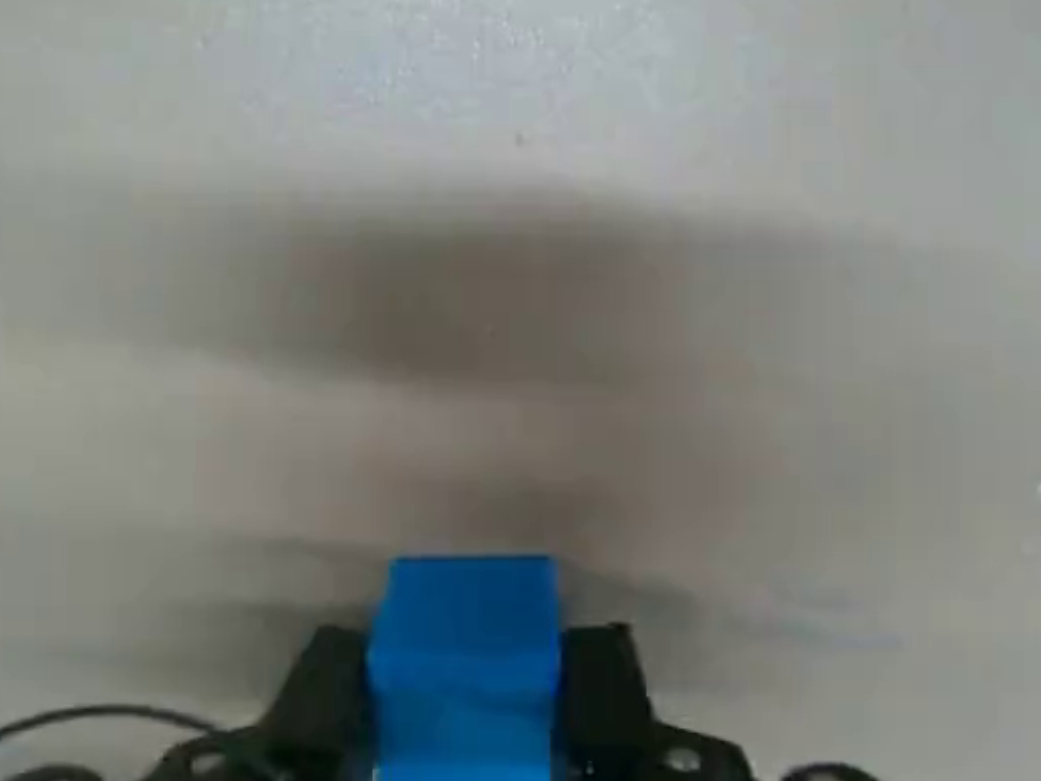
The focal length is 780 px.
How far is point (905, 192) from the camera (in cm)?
14.4
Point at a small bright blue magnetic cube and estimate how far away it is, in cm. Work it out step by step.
Location: (466, 653)
Edges: (371, 680), (556, 680)
Span in the image = 556 - 371 = 185 px
Actual span ~ 3.0 cm
Distance = focal length * actual span / span in the image = 780 * 3.0 / 185 = 12.6 cm
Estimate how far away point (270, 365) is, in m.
0.151
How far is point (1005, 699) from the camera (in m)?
0.182
